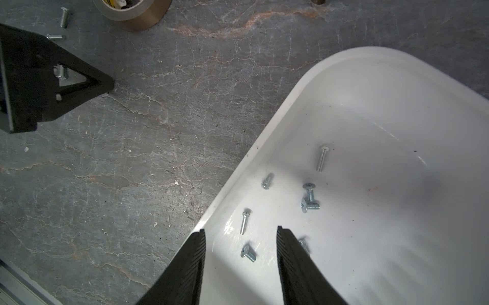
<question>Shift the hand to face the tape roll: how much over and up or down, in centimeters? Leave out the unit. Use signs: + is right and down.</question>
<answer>[-12.0, -12.3]</answer>
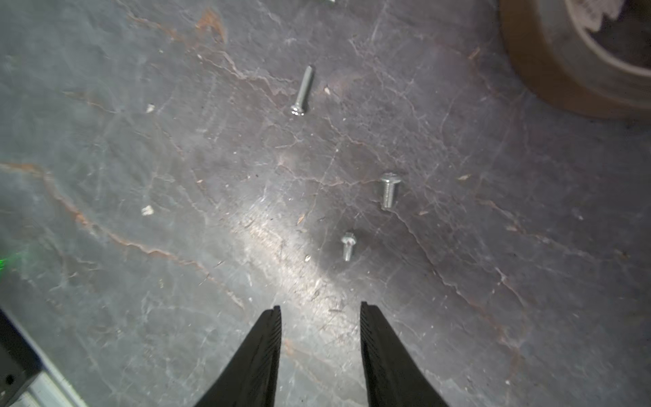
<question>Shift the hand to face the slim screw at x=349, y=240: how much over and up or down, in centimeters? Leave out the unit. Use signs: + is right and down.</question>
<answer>[+1.5, -1.2]</answer>
